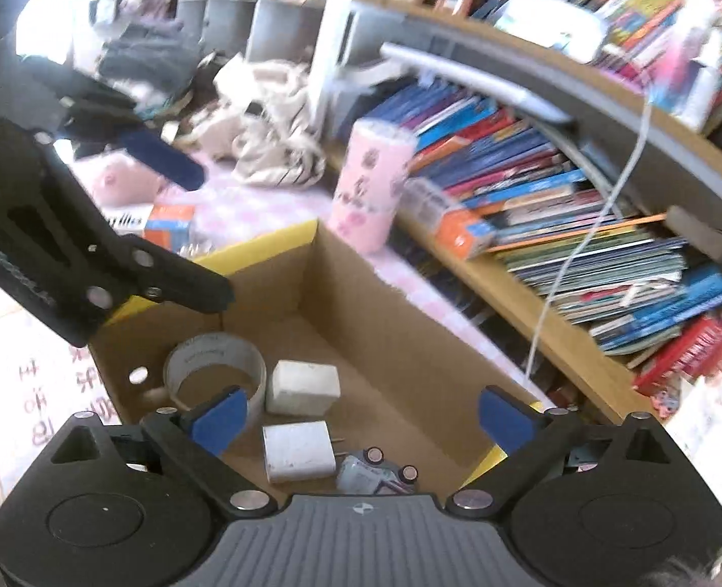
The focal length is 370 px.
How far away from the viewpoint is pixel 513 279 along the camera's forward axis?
489 millimetres

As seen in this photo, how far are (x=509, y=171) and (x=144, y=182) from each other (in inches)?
18.90

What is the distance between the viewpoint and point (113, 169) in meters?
0.380

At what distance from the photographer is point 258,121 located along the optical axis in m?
0.568

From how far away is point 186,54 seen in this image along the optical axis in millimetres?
633

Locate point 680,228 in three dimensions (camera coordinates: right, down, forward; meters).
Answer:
(0.375, -0.078, 0.324)

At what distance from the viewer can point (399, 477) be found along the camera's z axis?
0.251 metres

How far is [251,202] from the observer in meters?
0.545

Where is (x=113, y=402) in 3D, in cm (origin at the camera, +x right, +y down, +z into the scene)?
(-13.2, 5.8, 16.6)

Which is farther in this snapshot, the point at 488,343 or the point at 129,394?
the point at 488,343

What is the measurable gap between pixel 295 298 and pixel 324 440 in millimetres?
156

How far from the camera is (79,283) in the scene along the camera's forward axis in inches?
3.15

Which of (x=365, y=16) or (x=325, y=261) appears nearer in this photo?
(x=325, y=261)

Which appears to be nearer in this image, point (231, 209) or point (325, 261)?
point (325, 261)

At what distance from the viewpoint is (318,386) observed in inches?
11.45

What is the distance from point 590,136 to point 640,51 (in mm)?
165

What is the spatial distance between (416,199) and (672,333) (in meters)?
0.391

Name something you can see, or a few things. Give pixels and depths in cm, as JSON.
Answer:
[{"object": "white block", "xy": [302, 385], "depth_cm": 28.6}, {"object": "tape roll", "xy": [211, 357], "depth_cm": 31.4}, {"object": "small toy car", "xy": [373, 472], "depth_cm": 25.0}, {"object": "orange carton", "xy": [170, 223], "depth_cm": 40.3}, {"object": "white plug charger", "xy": [297, 451], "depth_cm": 26.2}]
